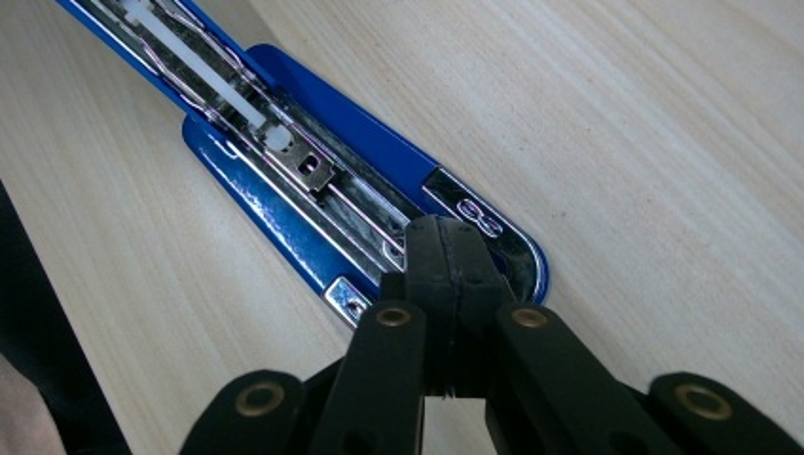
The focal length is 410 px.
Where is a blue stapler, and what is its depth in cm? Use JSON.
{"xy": [325, 175], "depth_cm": 14.1}
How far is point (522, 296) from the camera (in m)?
0.116
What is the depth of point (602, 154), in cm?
13.6
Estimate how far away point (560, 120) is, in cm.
14.0
